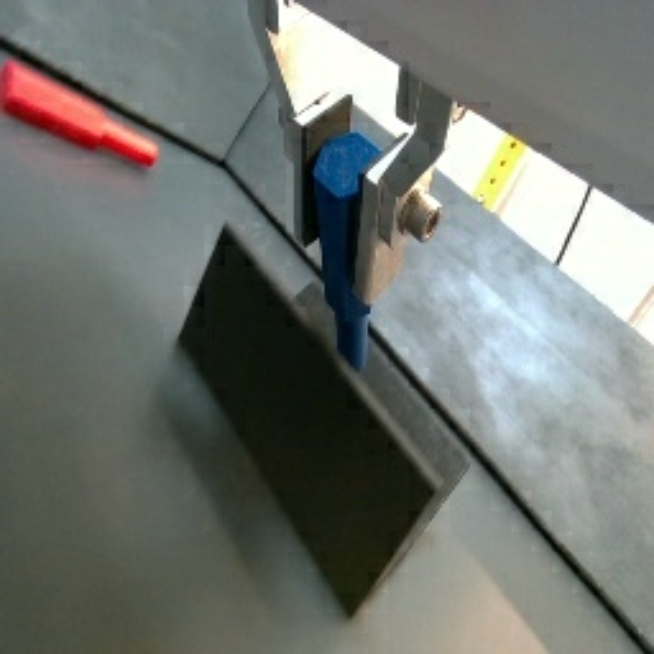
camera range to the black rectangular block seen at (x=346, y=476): 13.9 cm
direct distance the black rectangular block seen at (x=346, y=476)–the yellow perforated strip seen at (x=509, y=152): 47.3 cm
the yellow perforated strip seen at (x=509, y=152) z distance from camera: 49.8 cm
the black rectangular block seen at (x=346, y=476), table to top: 4.8 cm
